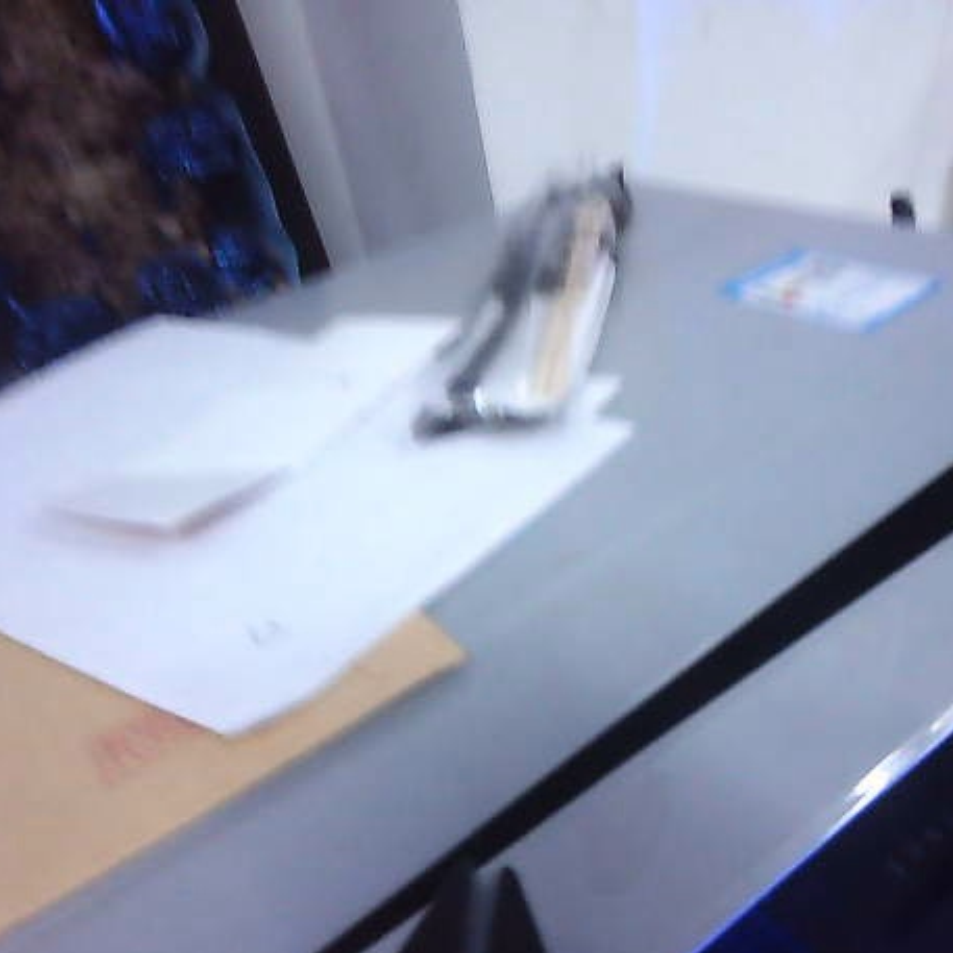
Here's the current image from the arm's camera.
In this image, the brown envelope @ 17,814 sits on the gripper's left.
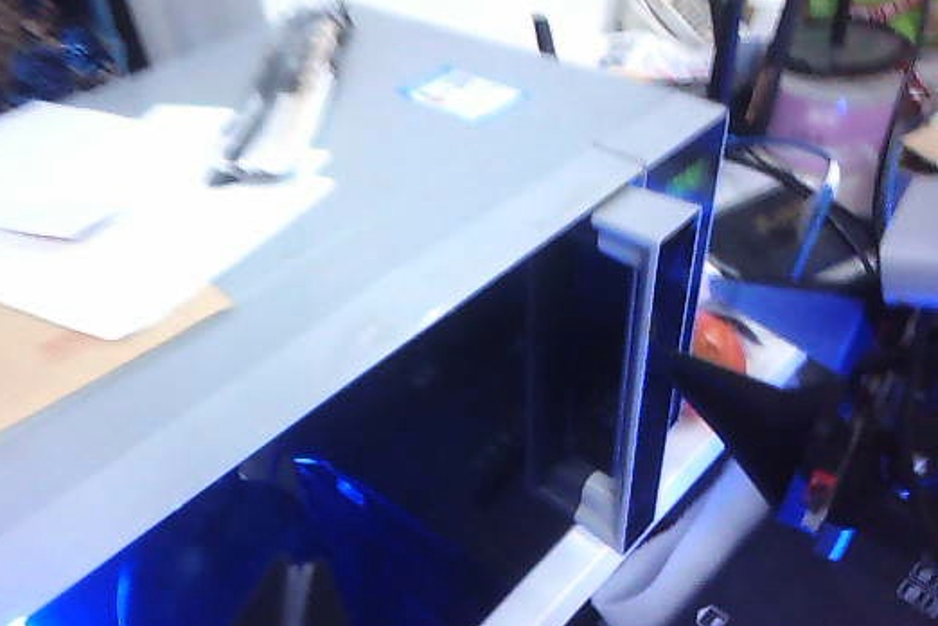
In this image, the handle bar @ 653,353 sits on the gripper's right.
